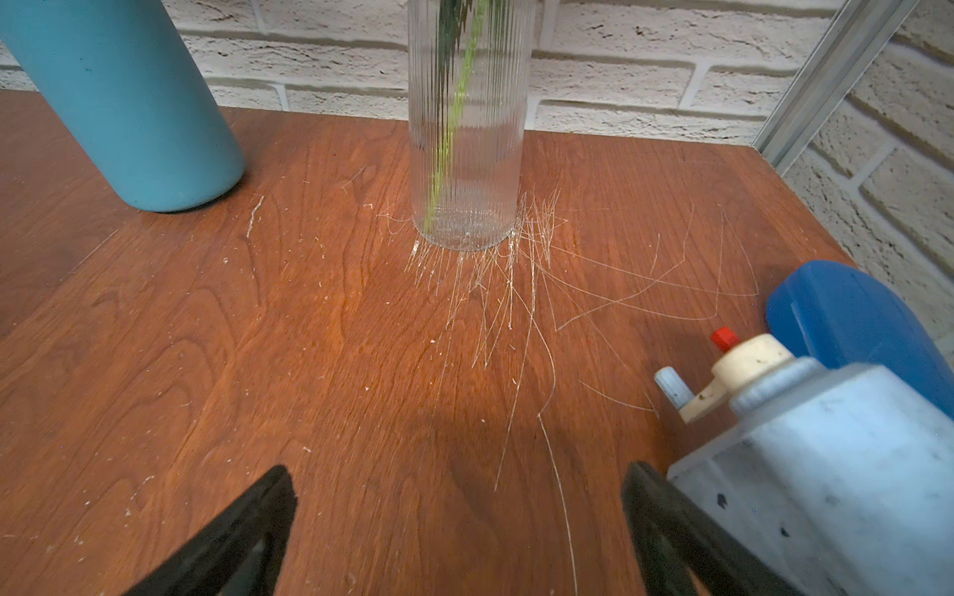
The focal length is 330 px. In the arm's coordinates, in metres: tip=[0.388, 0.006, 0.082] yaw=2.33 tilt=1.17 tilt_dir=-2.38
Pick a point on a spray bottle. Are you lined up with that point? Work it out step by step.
Spray bottle: at (805, 465)
Going straight down, the gripper lands at: (462, 527)
Error right in the image ≈ 0.102 m
Error up in the image ≈ 0.005 m
Image right, in the arm's axes = (cos(yaw), sin(yaw)) = (cos(2.33), sin(2.33)) = (-0.688, 0.725)
Image up, in the arm's axes = (-sin(yaw), cos(yaw)) = (-0.725, -0.688)
Move = error right · image right + error up · image up = 0.102 · (-0.688, 0.725) + 0.005 · (-0.725, -0.688) = (-0.074, 0.071) m
New position = tip + move = (0.388, 0.006) + (-0.074, 0.071) = (0.314, 0.077) m
Length of the move = √((-0.074)² + 0.071²) = 0.103 m
Lined up (within 0.02 m)? 0.103 ≥ 0.02, so no
